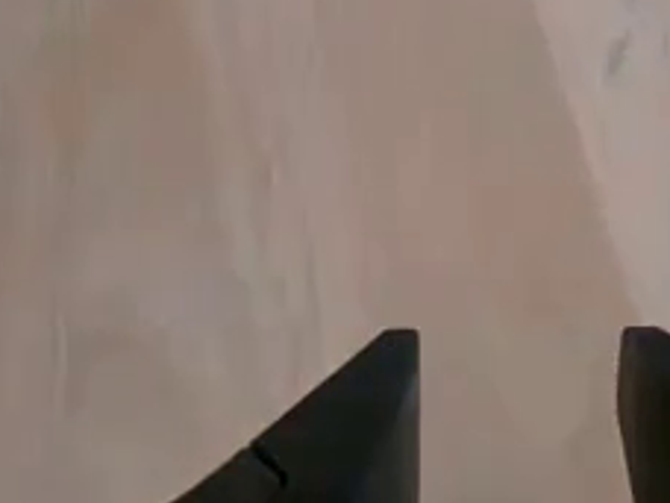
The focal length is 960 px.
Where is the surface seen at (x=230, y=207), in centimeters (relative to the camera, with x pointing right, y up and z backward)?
(-1.7, 0.8, -16.5)

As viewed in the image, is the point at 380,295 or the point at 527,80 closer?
the point at 380,295

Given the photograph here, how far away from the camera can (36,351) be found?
14.9 centimetres

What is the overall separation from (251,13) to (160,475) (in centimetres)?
9.2

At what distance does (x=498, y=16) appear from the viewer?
19.5 centimetres

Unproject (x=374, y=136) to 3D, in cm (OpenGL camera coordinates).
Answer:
(0.8, 2.1, -17.6)

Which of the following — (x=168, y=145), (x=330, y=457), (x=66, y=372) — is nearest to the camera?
(x=330, y=457)

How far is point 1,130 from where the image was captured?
0.17 m

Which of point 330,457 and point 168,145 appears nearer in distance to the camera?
point 330,457

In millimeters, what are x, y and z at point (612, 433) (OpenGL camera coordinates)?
(45, -29, -151)

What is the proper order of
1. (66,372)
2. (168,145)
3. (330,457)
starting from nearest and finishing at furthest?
(330,457) → (66,372) → (168,145)

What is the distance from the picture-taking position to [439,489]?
0.14 m

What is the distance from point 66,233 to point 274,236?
0.110 feet

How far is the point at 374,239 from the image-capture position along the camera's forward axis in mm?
165

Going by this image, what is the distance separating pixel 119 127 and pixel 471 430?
3.16 inches

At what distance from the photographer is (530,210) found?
17.1 centimetres

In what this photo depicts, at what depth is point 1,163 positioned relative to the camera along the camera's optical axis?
16.4 cm

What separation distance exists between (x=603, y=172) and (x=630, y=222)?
0.01 metres

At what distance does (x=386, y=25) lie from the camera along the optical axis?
190mm

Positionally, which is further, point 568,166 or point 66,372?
point 568,166

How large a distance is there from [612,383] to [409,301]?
0.119ft

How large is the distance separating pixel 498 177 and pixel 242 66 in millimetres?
53

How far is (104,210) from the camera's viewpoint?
16.2cm
